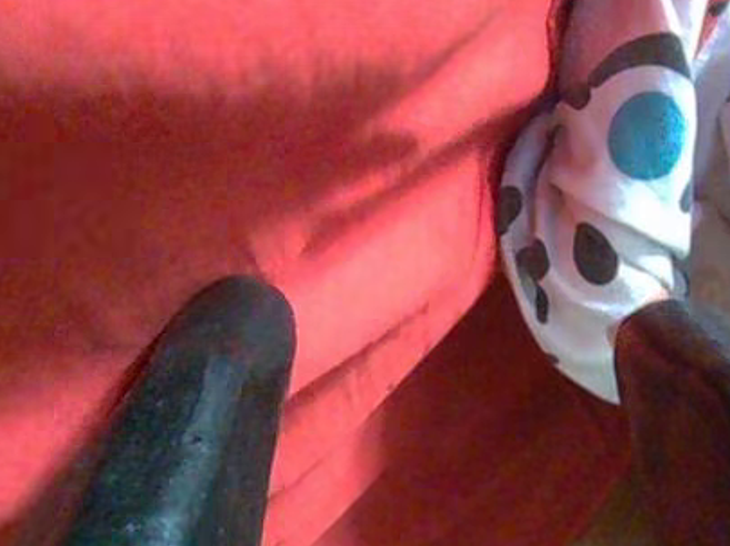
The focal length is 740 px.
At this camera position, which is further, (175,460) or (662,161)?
(662,161)

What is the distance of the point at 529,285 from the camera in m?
0.27

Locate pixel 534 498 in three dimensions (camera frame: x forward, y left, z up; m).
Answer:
(0.499, -0.118, -0.158)

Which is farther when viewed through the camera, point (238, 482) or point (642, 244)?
point (642, 244)

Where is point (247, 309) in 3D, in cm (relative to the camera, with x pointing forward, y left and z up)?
(8.3, 1.3, -0.4)

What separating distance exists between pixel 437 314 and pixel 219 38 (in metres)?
0.15

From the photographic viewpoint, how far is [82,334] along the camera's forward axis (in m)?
0.09

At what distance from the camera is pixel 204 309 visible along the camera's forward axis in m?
0.08

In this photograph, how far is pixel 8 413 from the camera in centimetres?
8.8

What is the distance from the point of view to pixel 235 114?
0.289ft

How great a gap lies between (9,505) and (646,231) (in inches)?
8.26

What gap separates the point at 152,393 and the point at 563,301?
212 mm

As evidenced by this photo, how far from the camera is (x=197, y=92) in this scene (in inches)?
3.21

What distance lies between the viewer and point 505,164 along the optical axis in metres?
0.28

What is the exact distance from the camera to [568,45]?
254 mm

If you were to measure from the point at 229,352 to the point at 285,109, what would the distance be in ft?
0.11

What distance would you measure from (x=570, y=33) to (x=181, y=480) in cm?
23.5

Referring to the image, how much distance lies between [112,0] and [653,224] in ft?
0.69

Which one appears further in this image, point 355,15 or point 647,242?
point 647,242

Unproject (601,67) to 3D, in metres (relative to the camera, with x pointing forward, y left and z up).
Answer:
(0.242, -0.079, 0.070)

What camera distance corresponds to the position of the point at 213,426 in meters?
0.07

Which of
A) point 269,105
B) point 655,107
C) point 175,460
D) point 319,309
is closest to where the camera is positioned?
point 175,460

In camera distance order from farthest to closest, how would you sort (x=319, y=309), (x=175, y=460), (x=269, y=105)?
(x=319, y=309)
(x=269, y=105)
(x=175, y=460)
